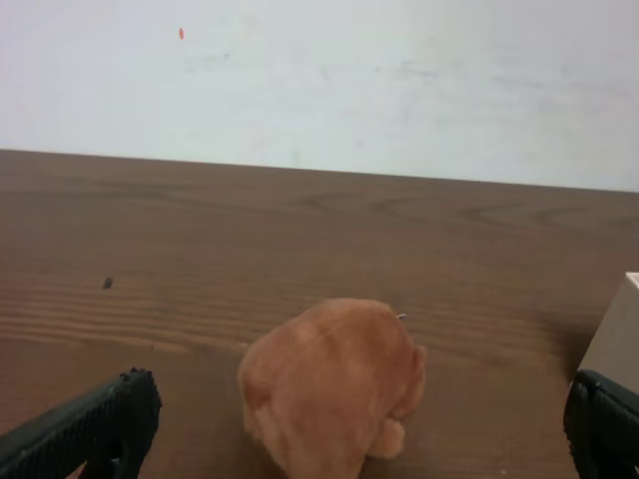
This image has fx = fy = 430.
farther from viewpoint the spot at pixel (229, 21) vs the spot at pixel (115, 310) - the spot at pixel (229, 21)
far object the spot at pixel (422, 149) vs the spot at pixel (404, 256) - the spot at pixel (422, 149)
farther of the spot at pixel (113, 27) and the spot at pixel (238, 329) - the spot at pixel (113, 27)
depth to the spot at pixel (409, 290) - 389 millimeters
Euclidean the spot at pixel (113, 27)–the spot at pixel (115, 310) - 371 millimeters
